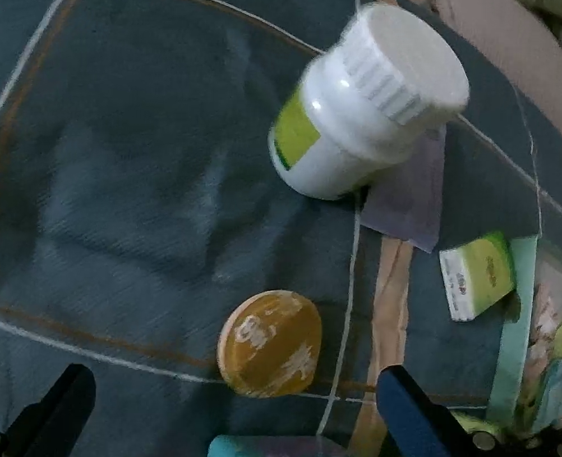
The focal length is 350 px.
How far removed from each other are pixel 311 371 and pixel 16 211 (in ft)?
0.53

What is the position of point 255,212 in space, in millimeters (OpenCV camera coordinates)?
(-13, -8, 171)

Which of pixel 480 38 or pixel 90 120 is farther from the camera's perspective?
pixel 480 38

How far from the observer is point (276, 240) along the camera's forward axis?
172mm

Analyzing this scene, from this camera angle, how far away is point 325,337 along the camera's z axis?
0.570ft

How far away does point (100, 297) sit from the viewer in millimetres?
135

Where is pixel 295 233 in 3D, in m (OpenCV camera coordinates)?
(0.008, 0.003, 0.178)

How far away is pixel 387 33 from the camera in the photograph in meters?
0.10

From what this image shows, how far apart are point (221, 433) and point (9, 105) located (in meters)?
0.20

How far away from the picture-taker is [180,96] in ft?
0.54

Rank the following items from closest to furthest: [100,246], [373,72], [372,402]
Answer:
1. [373,72]
2. [100,246]
3. [372,402]

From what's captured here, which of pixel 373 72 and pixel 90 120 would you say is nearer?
pixel 373 72

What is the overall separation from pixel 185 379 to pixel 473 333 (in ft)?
0.66

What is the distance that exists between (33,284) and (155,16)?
0.535ft

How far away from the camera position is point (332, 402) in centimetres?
17.0

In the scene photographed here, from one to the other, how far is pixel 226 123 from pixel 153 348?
4.62 inches

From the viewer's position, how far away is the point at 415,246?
20.8 cm

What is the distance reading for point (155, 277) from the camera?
0.479 feet

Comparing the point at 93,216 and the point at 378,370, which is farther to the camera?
the point at 378,370

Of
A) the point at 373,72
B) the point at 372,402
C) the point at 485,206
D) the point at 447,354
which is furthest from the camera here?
the point at 485,206

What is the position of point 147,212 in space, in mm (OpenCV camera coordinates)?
(-61, -8, 149)

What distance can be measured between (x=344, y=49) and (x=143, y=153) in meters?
0.10

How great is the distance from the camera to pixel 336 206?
0.19 m
